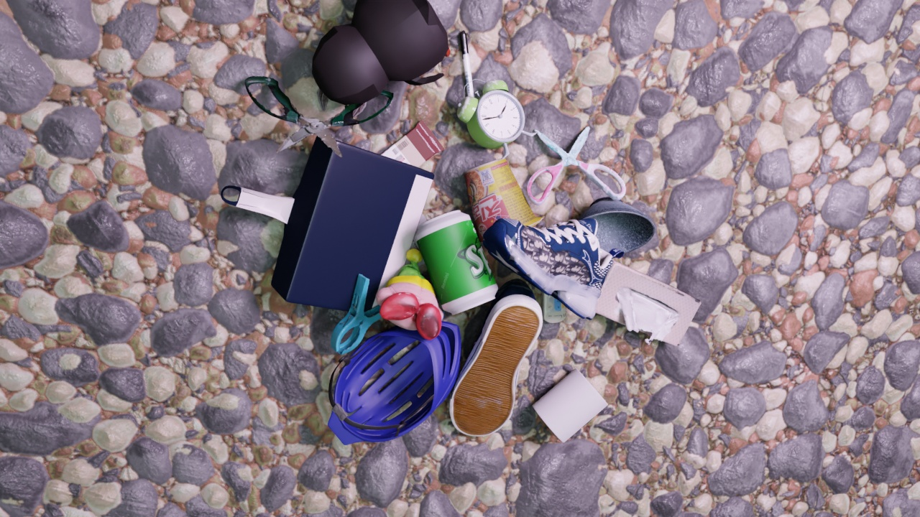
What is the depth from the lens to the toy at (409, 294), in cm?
96.7
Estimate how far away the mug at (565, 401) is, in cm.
110.6
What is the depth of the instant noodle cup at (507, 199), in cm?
99.9
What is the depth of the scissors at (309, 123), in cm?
92.0
